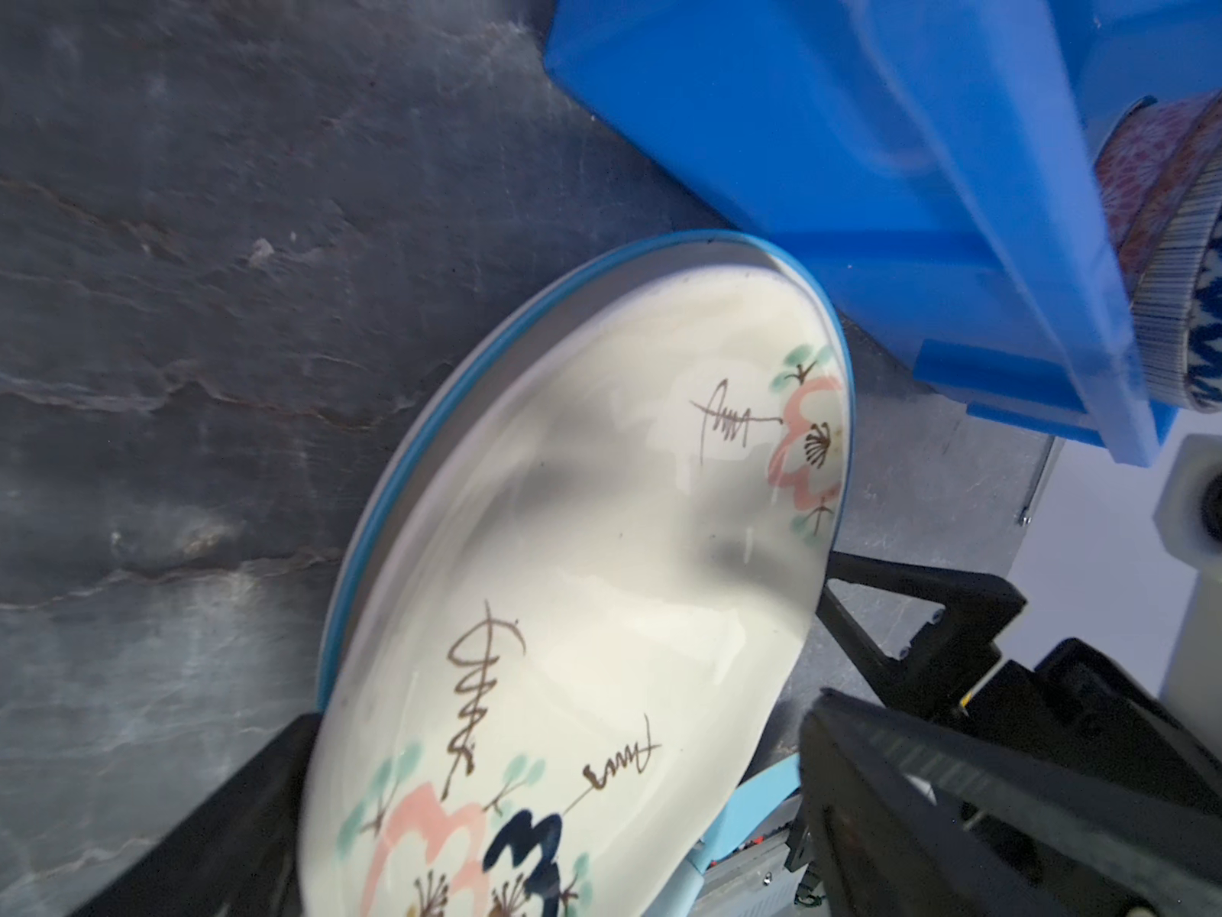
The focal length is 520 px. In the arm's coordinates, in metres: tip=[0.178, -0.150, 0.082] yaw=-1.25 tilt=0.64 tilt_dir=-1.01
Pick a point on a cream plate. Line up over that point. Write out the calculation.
Cream plate: at (585, 609)
Spot straight below the gripper: (476, 656)
Error right in the image: about 0.039 m
Error up in the image: about -0.009 m (measured in the arm's xy plane; from this camera angle, the point appears above the landing spot)
Image right, in the arm's axes = (cos(yaw), sin(yaw)) = (cos(-1.25), sin(-1.25)) = (0.315, -0.949)
Image up, in the arm's axes = (-sin(yaw), cos(yaw)) = (0.949, 0.315)
Move = error right * image right + error up * image up = 0.039 * (0.315, -0.949) + (-0.009) * (0.949, 0.315) = (0.004, -0.040) m
Target = tip + move = (0.178, -0.150) + (0.004, -0.040) = (0.182, -0.190) m
Length of the move = sqrt(0.004^2 + (-0.040)^2) = 0.040 m
Lined up already (within 0.02 m)? 0.040 >= 0.02, so no
